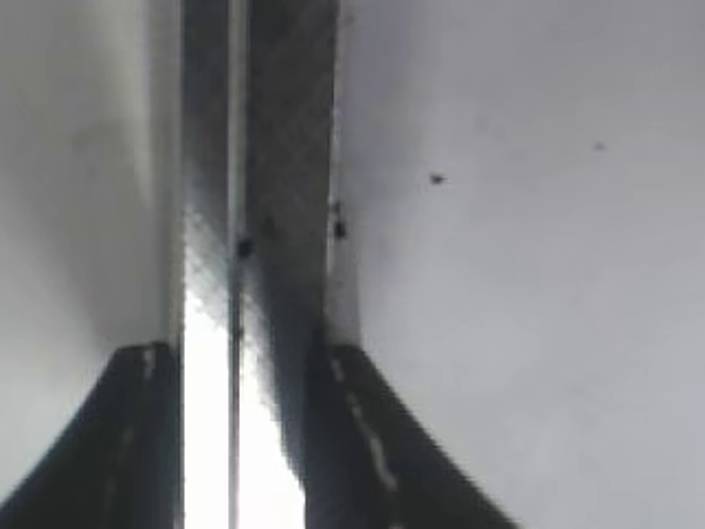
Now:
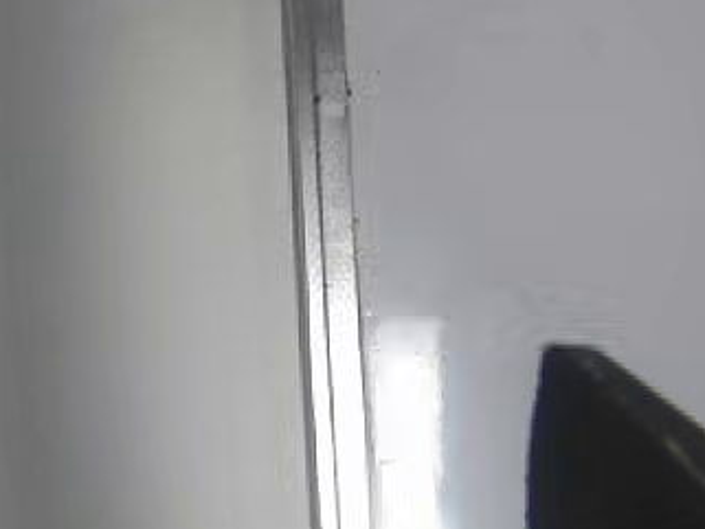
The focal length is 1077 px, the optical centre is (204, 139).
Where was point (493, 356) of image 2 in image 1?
out of view
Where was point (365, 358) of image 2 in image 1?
out of view
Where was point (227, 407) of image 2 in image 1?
out of view
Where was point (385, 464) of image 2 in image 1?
out of view
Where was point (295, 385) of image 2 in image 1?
out of view
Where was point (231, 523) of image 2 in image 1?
out of view
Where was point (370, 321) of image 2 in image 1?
out of view
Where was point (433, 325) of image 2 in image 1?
out of view
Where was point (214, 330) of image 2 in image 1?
out of view
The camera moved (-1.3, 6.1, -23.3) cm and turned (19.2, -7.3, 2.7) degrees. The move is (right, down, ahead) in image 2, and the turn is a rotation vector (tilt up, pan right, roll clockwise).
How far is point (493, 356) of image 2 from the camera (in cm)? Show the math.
Same point in image 1: out of view, so can't triangulate
Estimated depth: about 34.2 cm
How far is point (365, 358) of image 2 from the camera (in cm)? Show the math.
Same point in image 1: out of view, so can't triangulate
Estimated depth: about 34.4 cm
